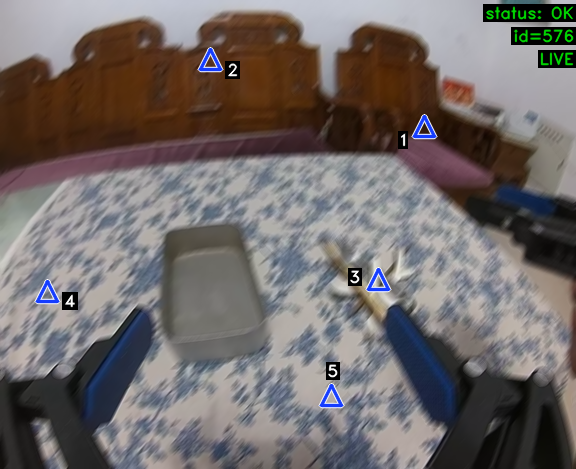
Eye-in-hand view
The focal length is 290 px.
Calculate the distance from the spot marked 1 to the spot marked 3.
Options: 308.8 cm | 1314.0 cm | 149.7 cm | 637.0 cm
149.7 cm
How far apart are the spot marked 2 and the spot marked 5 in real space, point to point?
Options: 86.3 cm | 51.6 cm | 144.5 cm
144.5 cm
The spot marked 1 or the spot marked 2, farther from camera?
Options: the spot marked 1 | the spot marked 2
the spot marked 1
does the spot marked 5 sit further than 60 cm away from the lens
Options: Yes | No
No
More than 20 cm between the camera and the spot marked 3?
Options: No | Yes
Yes
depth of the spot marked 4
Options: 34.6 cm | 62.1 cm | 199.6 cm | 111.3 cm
34.6 cm
